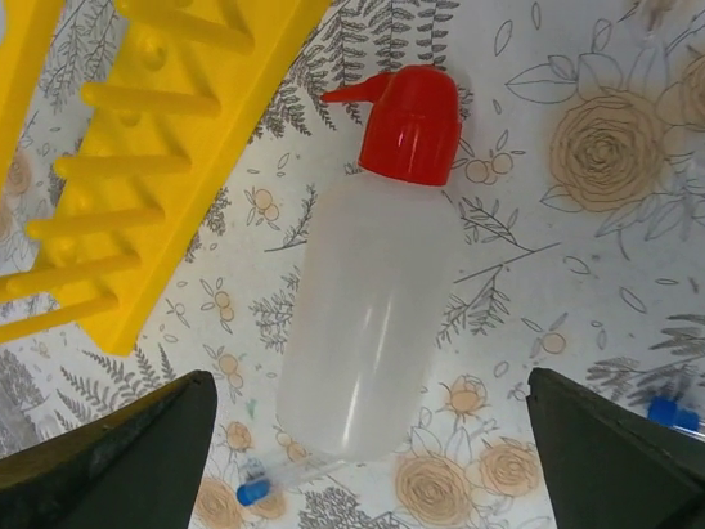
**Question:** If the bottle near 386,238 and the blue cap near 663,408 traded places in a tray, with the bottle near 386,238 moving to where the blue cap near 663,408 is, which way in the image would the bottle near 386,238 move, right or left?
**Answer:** right

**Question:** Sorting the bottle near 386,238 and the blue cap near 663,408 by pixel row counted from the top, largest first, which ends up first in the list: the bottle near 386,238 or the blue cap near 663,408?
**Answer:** the blue cap

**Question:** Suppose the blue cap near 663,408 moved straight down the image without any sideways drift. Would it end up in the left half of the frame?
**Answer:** no

